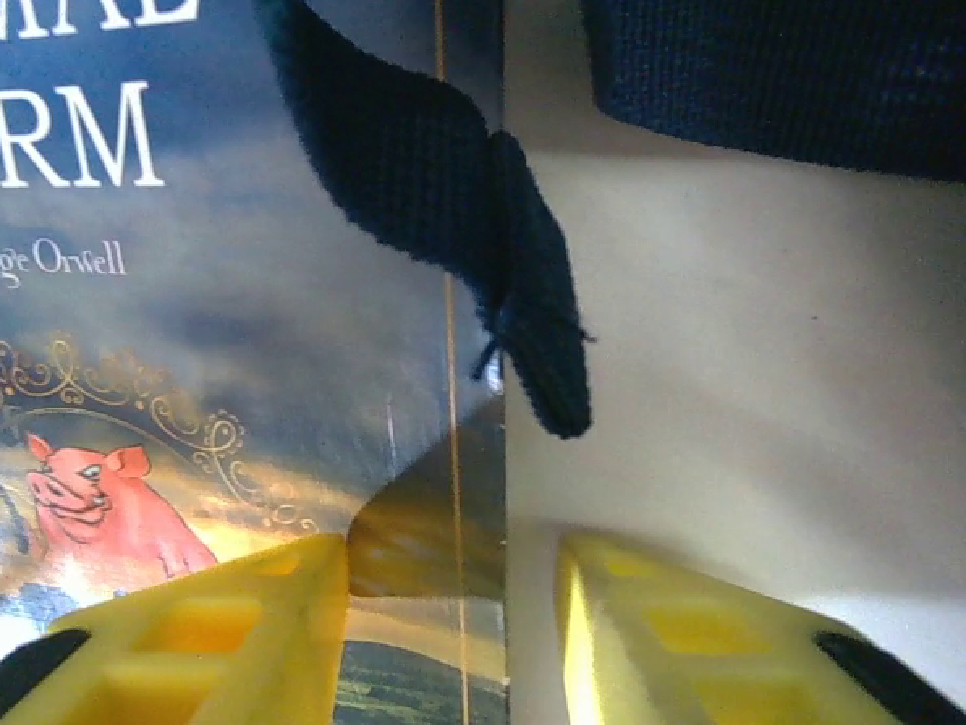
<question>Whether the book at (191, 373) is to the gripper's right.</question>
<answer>no</answer>
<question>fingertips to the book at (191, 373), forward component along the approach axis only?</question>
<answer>Around 14 millimetres forward.</answer>
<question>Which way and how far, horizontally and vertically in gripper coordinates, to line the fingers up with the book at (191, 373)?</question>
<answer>You'd move 40 millimetres left and 24 millimetres up.</answer>
